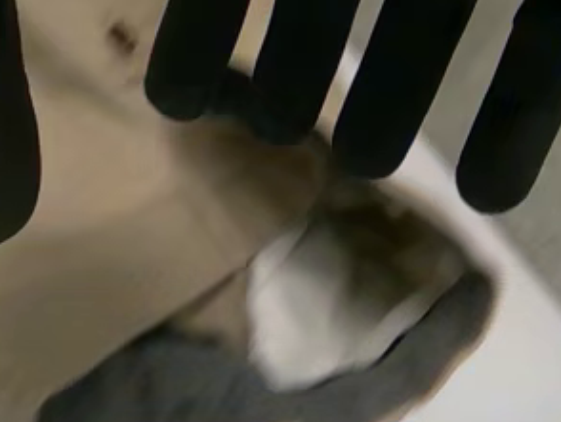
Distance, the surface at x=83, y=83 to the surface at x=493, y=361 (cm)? Estimated: 29.4 cm.
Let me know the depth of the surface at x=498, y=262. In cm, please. Maybe 59.3 cm.
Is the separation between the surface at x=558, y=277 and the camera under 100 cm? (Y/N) Y
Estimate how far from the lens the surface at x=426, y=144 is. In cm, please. Roughly 66.5 cm.
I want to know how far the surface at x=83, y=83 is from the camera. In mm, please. 340 mm or so.
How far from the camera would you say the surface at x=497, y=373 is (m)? Looks like 0.460 m.
